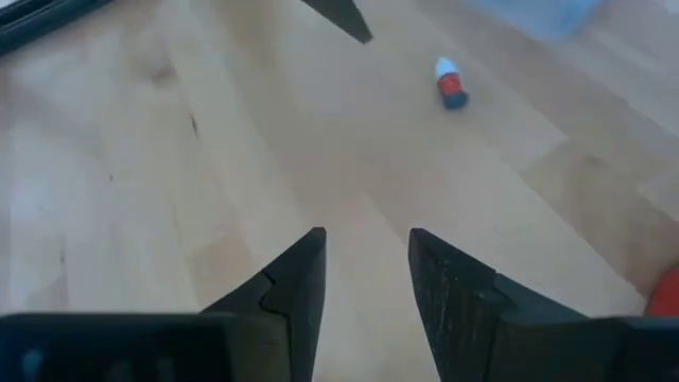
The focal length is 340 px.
Work out how far the spot at pixel (348, 364) is from the camera's viewpoint.

0.200 meters, roughly.

Between the spot at pixel (423, 348) and the spot at pixel (181, 237), which is further from where the shot was taken?

The spot at pixel (181, 237), by depth.

distance from camera to the spot at pixel (195, 273)?

0.247 meters or so.

